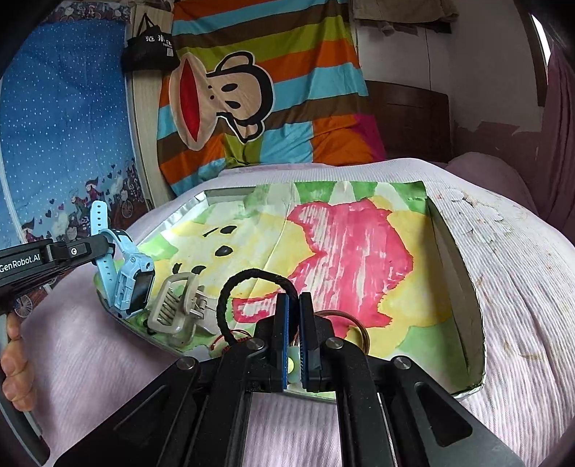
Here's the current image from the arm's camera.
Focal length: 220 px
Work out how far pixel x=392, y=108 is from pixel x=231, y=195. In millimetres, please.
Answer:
1385 mm
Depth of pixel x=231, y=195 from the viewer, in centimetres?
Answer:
Roughly 35 cm.
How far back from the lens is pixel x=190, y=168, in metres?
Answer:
It's 1.17 m away.
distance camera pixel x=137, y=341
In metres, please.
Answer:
Somewhere near 0.16 m.
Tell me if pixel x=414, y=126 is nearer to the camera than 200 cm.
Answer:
yes
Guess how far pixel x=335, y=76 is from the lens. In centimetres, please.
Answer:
It's 108 cm away.
